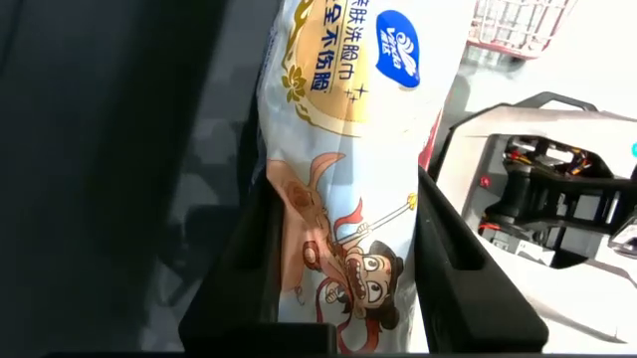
Say the depth of the point at (499, 209). 88.5 cm
Quick one: depth of the point at (409, 240)? 9.4 cm
the depth at the point at (591, 56)? 105.7 cm
Which one's further back, the point at (281, 206) or the point at (151, 309)? the point at (151, 309)
the depth at the point at (414, 16)? 9.1 cm
